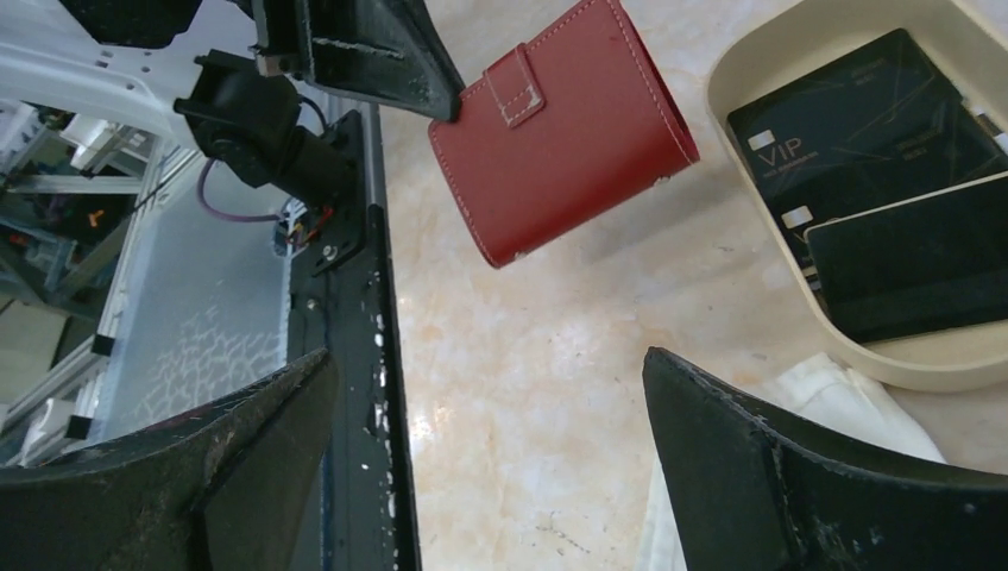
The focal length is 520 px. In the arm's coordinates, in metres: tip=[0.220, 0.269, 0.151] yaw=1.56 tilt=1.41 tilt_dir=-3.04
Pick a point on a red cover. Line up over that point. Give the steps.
Red cover: pixel (568, 136)
Spot straight below the gripper: (651, 448)
Offset right in the picture ≈ 0.016 m (measured parallel to the ground, though from here the point appears left of the landing spot)
Offset up in the picture ≈ 0.109 m
Picture right, in the arm's axes = (cos(yaw), sin(yaw)) = (cos(1.56), sin(1.56)) = (0.011, 1.000)
Picture up, in the arm's axes = (-sin(yaw), cos(yaw)) = (-1.000, 0.011)
Move = offset right × picture right + offset up × picture up = 0.016 × (0.011, 1.000) + 0.109 × (-1.000, 0.011) = (-0.109, 0.017) m
Goal = tip + move = (0.220, 0.269) + (-0.109, 0.017) = (0.111, 0.286) m
Length of the move = √((-0.109)² + 0.017²) = 0.110 m
Lined up before the move (within 0.02 m)? 0.110 ≥ 0.02, so no
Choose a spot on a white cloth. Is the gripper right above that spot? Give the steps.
White cloth: pixel (824, 391)
Spot straight below the gripper: (651, 448)
Offset right in the picture ≈ 0.080 m
Offset up in the picture ≈ 0.013 m
Picture right, in the arm's axes = (cos(yaw), sin(yaw)) = (cos(1.56), sin(1.56)) = (0.011, 1.000)
Picture up, in the arm's axes = (-sin(yaw), cos(yaw)) = (-1.000, 0.011)
Move = offset right × picture right + offset up × picture up = 0.080 × (0.011, 1.000) + 0.013 × (-1.000, 0.011) = (-0.012, 0.080) m
Goal = tip + move = (0.220, 0.269) + (-0.012, 0.080) = (0.208, 0.349) m
Length of the move = √((-0.012)² + 0.080²) = 0.081 m
Lined up (within 0.02 m)? 0.081 ≥ 0.02, so no
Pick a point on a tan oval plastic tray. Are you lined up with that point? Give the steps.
Tan oval plastic tray: pixel (950, 368)
Spot straight below the gripper: (651, 448)
Offset right in the picture ≈ 0.117 m
Offset up in the picture ≈ 0.004 m
Picture right, in the arm's axes = (cos(yaw), sin(yaw)) = (cos(1.56), sin(1.56)) = (0.011, 1.000)
Picture up, in the arm's axes = (-sin(yaw), cos(yaw)) = (-1.000, 0.011)
Move = offset right × picture right + offset up × picture up = 0.117 × (0.011, 1.000) + 0.004 × (-1.000, 0.011) = (-0.003, 0.117) m
Goal = tip + move = (0.220, 0.269) + (-0.003, 0.117) = (0.217, 0.386) m
Length of the move = √((-0.003)² + 0.117²) = 0.117 m
Lined up (within 0.02 m)? 0.117 ≥ 0.02, so no
